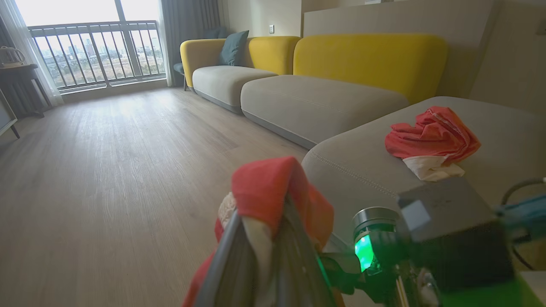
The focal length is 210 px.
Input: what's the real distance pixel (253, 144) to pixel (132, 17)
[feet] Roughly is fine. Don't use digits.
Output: ten feet
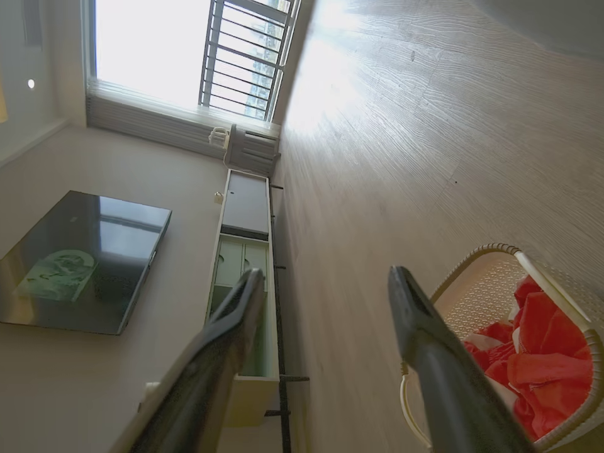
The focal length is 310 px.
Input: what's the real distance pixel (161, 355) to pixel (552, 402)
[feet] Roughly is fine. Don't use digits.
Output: six feet
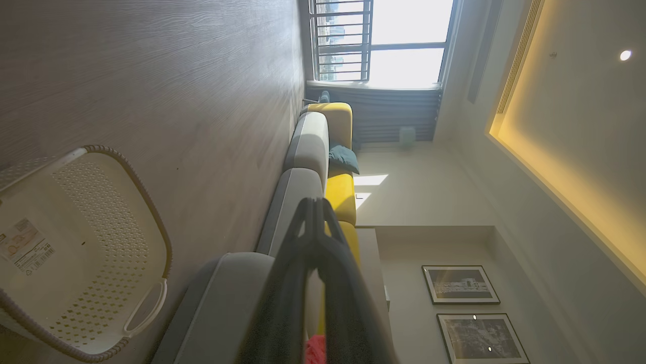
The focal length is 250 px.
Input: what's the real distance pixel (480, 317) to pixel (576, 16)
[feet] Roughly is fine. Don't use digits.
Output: ten feet
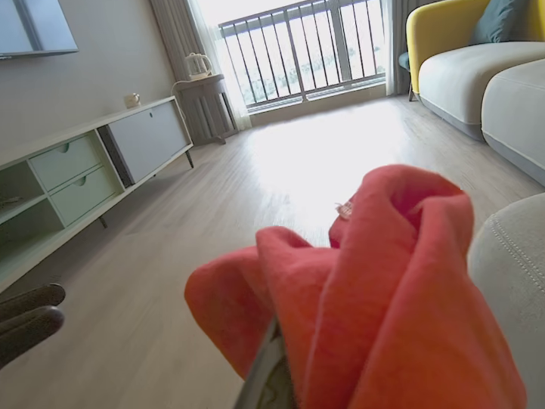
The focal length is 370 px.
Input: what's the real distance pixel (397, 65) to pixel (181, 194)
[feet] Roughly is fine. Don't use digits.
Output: eight feet
